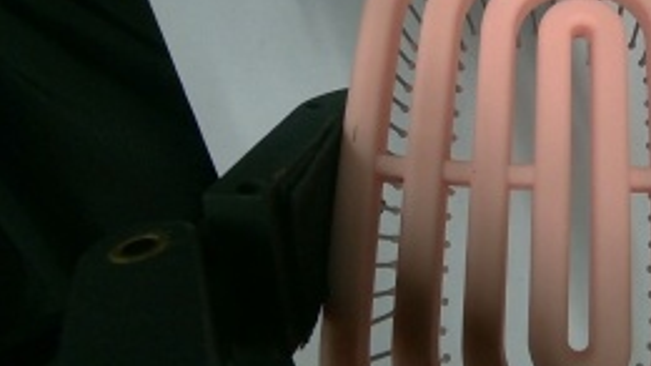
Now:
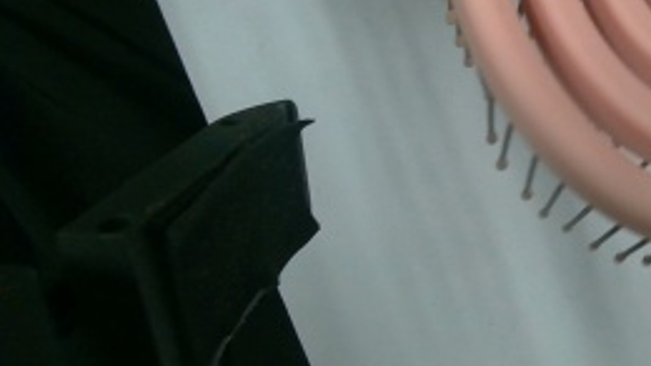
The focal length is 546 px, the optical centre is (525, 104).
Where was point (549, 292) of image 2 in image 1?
hidden
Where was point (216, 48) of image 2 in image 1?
[200, 54]
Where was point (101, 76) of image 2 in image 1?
[83, 69]
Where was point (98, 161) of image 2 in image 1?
[80, 163]
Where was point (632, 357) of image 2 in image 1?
out of view
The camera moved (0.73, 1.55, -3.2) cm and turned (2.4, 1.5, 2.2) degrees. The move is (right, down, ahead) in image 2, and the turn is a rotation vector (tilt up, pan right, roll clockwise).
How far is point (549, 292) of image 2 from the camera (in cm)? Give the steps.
Same point in image 1: hidden, so can't triangulate
Estimated depth ≈ 19.8 cm
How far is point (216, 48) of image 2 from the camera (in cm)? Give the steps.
Same point in image 1: (200, 54)
Lens distortion: small
With the camera's turn undone = (200, 54) rotated by (-2.4, -1.5, -2.2) degrees = (180, 89)
Disparity in y = 89 - 48 = 41 px
Pixels from centre = 89 - 104 = -15 px
Depth = (focal length · move down - pixels from centre · move ahead) / disparity = (546 · 1.55 - (-15) · (-3.2)) / 41 = (846.3 - 48) / 41 = 798.3 / 41 = 19.5 cm
